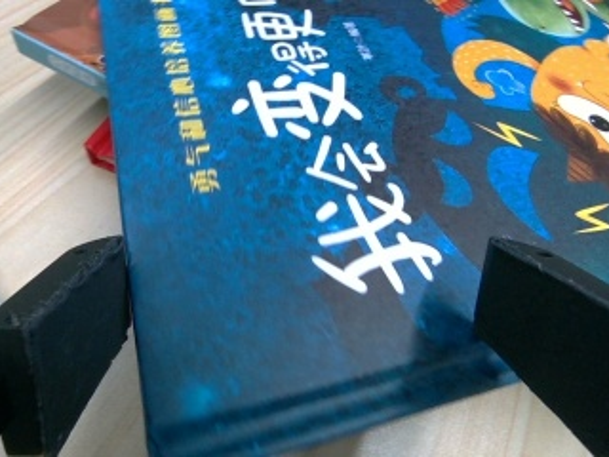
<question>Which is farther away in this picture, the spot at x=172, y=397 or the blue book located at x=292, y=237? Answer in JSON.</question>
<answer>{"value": "blue book located at x=292, y=237"}</answer>
